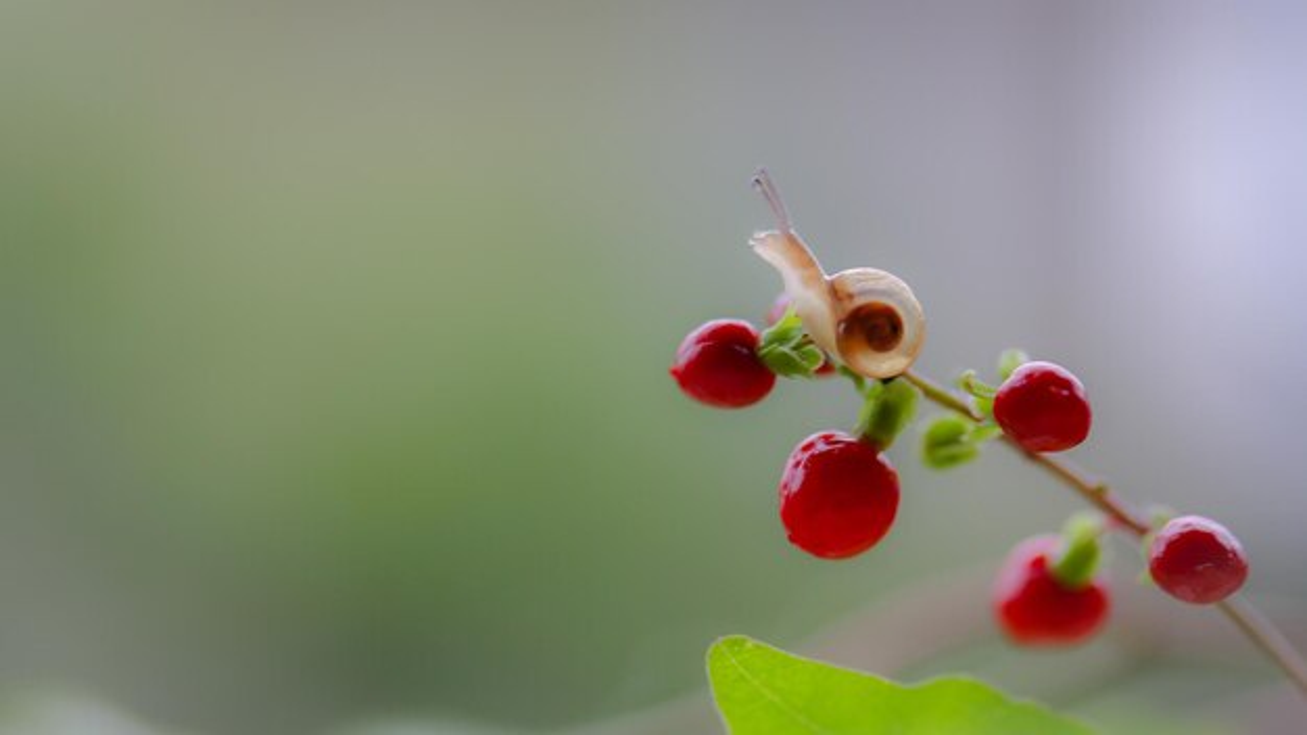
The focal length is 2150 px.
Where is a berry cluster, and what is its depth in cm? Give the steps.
Pixel: (867, 481)
Edge pixels: (679, 351), (1222, 598)
Size in pixels = sqrt((1222 - 679)^2 + (598 - 351)^2) = 597 px
Real size: about 2.3 cm
Distance from the camera = focal length * real size / size in pixels = 2150 * 2.3 / 597 = 8.3 cm
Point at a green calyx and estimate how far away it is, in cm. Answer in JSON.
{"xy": [955, 441], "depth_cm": 9.0}
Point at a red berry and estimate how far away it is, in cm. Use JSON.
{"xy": [838, 495], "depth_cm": 8.3}
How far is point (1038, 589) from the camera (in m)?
0.105
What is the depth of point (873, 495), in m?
0.084
